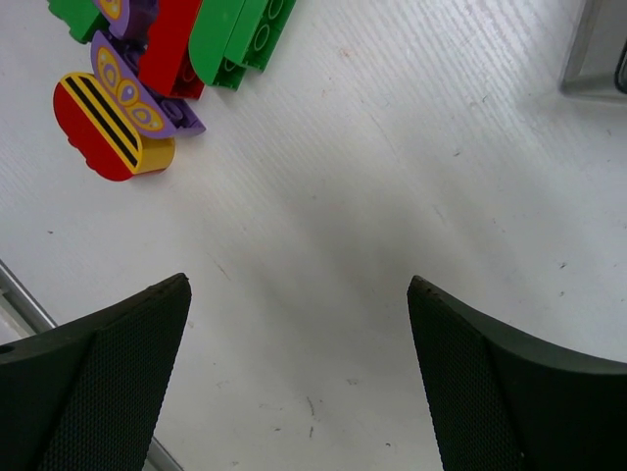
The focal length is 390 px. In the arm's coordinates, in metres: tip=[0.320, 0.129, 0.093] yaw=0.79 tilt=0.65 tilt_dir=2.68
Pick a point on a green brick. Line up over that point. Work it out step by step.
Green brick: pixel (262, 20)
Going straight down, the gripper lands at: (335, 232)
Error right in the picture ≈ -0.033 m
Error up in the picture ≈ 0.108 m
Picture right, in the arm's axes = (cos(yaw), sin(yaw)) = (cos(0.79), sin(0.79)) = (0.704, 0.710)
Picture up, in the arm's axes = (-sin(yaw), cos(yaw)) = (-0.710, 0.704)
Move = error right · picture right + error up · picture up = -0.033 · (0.704, 0.710) + 0.108 · (-0.710, 0.704) = (-0.100, 0.053) m
Target = tip + move = (0.320, 0.129) + (-0.100, 0.053) = (0.220, 0.182) m
Distance to move = √((-0.100)² + 0.053²) = 0.113 m
Lined up already (within 0.02 m)? 0.113 ≥ 0.02, so no
